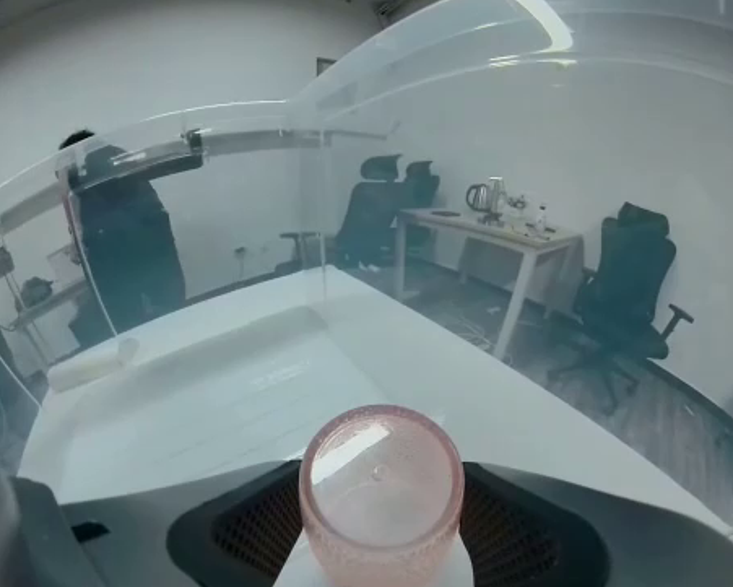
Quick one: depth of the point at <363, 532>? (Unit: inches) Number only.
2.2
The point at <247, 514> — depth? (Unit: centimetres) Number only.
5.1
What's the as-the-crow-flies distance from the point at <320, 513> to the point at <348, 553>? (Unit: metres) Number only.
0.016
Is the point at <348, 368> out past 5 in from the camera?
yes
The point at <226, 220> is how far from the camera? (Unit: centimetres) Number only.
33.6
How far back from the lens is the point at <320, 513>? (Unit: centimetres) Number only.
5.9
